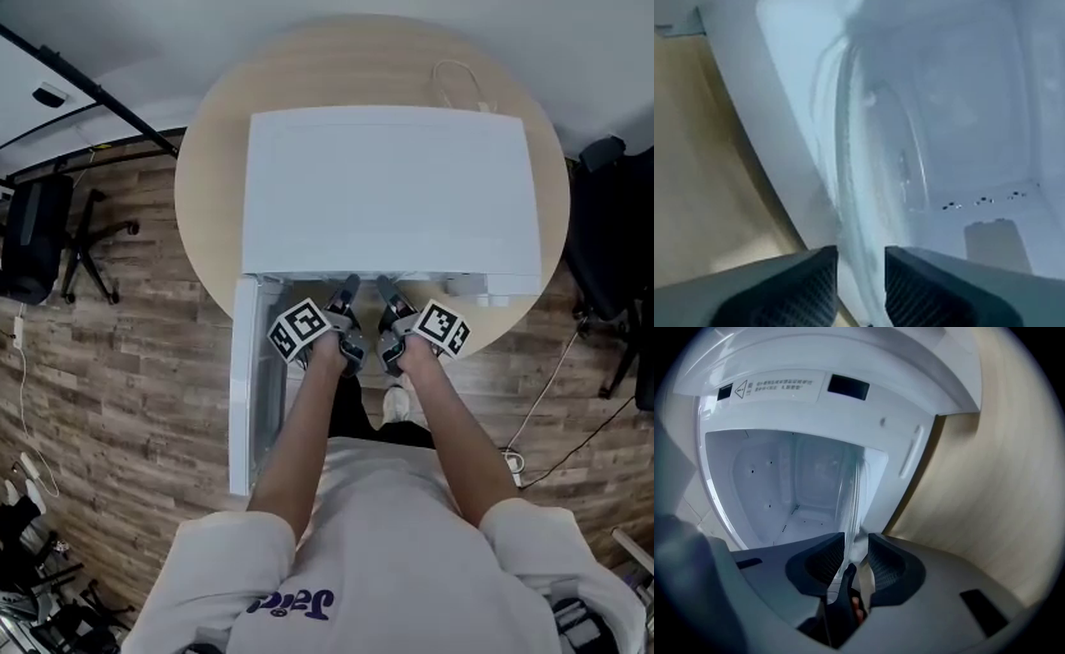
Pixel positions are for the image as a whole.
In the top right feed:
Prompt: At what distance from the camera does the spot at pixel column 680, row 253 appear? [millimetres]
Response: Close to 76 millimetres.

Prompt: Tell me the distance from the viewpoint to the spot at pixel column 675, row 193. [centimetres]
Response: Approximately 7.8 centimetres.

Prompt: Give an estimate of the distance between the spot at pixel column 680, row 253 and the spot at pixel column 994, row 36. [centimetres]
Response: They're about 36.5 centimetres apart.

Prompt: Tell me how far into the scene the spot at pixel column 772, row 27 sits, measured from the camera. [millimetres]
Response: The depth is 69 millimetres.

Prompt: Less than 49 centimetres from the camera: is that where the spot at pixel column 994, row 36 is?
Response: Yes

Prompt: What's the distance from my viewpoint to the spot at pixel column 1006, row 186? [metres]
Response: Roughly 0.330 metres.

